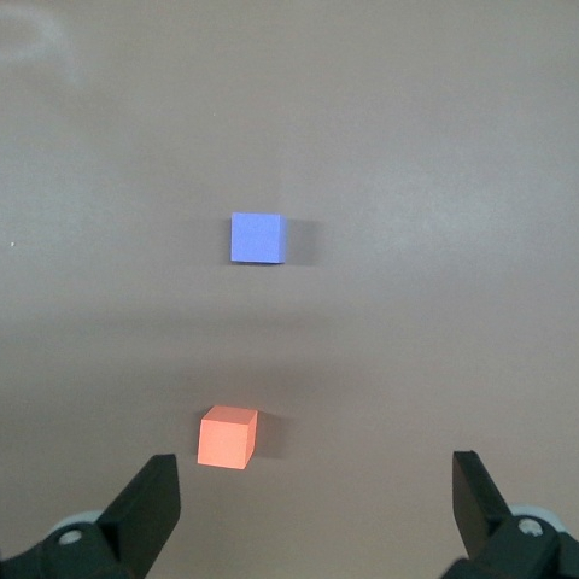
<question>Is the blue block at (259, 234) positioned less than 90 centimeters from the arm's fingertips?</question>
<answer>yes</answer>
